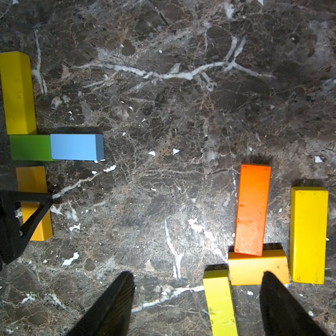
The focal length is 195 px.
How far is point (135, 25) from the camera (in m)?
0.21
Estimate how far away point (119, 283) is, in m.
0.08
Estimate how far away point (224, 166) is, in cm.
21.5
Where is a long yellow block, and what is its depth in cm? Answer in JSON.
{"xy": [220, 304], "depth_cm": 21.7}
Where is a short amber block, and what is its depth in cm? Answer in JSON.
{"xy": [256, 266], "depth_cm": 20.5}
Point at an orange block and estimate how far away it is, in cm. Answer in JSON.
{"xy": [252, 210], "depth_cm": 20.0}
